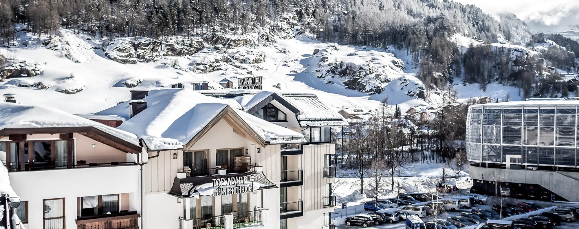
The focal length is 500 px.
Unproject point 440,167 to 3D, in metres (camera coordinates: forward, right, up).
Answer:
(77.88, 23.80, -8.40)

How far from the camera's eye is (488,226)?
124 feet

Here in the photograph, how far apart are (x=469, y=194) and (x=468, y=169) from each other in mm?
18731

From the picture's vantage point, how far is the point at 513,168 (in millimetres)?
57625

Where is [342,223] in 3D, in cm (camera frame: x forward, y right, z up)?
(4331, 462, -954)

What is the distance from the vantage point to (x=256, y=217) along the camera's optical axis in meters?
22.9

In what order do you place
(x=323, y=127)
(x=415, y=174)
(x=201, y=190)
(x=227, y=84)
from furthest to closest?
(x=415, y=174)
(x=227, y=84)
(x=323, y=127)
(x=201, y=190)

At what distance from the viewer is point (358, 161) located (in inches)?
2901

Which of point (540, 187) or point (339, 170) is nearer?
point (540, 187)

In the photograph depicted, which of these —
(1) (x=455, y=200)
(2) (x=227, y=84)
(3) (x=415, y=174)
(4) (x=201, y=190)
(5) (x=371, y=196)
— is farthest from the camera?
(3) (x=415, y=174)

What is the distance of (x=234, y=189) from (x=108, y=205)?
16.8ft

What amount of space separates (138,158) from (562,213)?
3857 cm

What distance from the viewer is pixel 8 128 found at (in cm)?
1666

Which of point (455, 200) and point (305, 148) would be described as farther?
point (455, 200)

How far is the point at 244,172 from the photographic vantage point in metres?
22.5

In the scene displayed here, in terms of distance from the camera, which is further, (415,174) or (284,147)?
(415,174)

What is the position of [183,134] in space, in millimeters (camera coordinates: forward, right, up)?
(20453, -4372, -819)

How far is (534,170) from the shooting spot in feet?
181

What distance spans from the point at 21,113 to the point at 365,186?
48.9 meters

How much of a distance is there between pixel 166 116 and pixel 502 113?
4899 centimetres

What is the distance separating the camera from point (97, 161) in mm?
20047

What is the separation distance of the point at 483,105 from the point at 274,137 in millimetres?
46283

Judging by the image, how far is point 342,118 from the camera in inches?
1168
